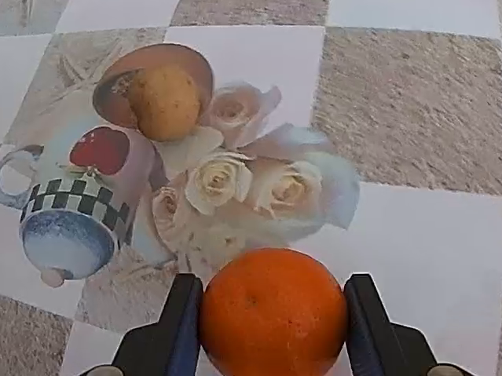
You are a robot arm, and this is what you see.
The breadth of the small brown fruit at column 163, row 97 is about 2 centimeters.
